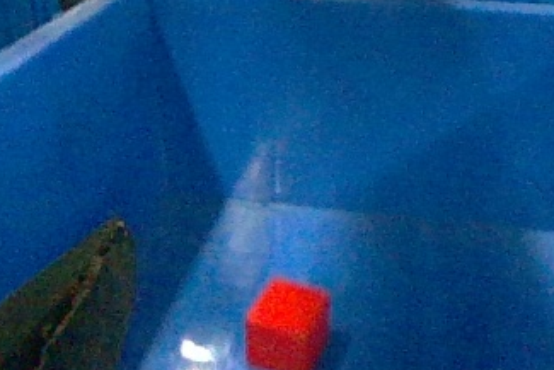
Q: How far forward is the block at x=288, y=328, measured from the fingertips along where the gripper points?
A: Approx. 17.6 centimetres.
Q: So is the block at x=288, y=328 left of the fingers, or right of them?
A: Left.
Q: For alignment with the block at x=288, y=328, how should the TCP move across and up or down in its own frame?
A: Left: 5.0 centimetres / down: 22.3 centimetres.
